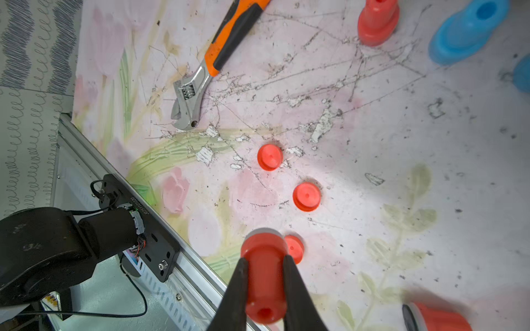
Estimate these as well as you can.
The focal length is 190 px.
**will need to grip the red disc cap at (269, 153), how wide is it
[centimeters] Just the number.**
2.8

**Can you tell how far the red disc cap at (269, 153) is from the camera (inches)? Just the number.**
7.6

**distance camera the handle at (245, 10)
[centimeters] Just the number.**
17.7

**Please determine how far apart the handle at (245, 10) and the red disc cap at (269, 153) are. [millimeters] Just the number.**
130

